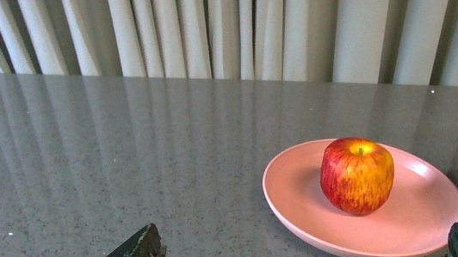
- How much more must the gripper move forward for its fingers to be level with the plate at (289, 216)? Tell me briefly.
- Looking down the gripper's axis, the fingertips are behind the plate at (289, 216) by 7 inches.
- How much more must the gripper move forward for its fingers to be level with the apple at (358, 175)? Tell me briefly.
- Looking down the gripper's axis, the fingertips are behind the apple at (358, 175) by 7 inches.
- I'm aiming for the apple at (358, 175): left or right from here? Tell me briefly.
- Relative to my fingers, the apple at (358, 175) is on my right.
